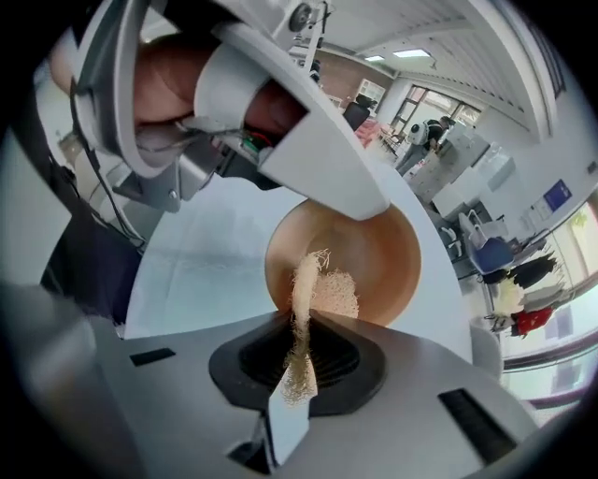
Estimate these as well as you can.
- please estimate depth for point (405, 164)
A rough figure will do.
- roughly 230 cm
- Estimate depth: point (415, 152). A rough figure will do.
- roughly 203 cm
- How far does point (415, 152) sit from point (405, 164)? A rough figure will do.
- roughly 32 cm
